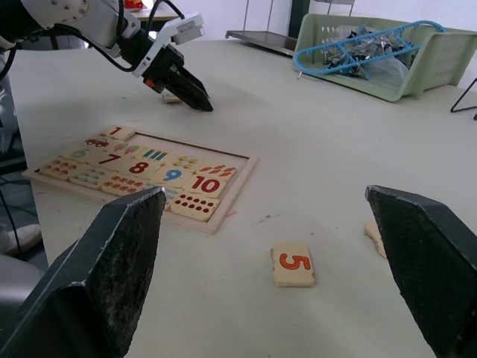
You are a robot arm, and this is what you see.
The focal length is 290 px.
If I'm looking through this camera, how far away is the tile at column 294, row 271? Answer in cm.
approx. 19.6 cm
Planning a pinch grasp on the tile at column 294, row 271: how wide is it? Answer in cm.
approx. 2.8 cm
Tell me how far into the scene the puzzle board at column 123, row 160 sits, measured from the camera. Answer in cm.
approx. 30.2 cm
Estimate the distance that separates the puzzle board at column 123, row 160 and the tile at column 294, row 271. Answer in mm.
approx. 206 mm
